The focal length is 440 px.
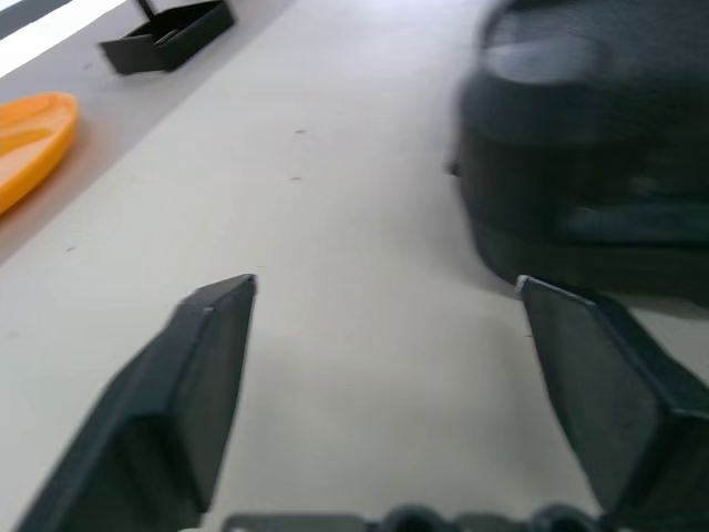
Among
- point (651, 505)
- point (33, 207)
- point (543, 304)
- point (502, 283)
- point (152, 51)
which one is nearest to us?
point (651, 505)

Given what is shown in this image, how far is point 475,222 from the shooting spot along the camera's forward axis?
0.124 m

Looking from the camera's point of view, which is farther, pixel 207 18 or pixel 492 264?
pixel 207 18

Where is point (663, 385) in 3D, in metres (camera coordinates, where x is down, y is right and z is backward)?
(0.016, 0.043, -0.060)

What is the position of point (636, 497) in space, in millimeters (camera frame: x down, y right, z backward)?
(34, 42, -65)

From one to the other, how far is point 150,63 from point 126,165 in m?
0.151

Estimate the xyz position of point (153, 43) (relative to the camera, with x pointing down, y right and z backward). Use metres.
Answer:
(-0.181, -0.161, -0.347)

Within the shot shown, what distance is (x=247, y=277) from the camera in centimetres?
9.8

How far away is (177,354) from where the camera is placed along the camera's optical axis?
0.065m

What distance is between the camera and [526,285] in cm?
10.7

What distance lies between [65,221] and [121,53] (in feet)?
0.697

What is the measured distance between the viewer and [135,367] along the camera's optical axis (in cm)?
6.5

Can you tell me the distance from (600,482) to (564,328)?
1.04 inches

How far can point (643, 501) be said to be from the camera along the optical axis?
0.065 meters

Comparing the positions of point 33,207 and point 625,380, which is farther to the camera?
point 33,207

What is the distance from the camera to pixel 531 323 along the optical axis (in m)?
0.098

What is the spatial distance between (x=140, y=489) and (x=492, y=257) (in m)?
0.101

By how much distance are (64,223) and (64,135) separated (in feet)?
0.289

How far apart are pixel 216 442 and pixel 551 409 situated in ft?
0.216

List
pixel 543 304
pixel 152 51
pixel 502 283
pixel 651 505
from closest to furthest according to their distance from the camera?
pixel 651 505, pixel 543 304, pixel 502 283, pixel 152 51

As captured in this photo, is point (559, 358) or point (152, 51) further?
point (152, 51)

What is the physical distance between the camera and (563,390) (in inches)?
3.17

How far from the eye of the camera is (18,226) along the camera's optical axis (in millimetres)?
247
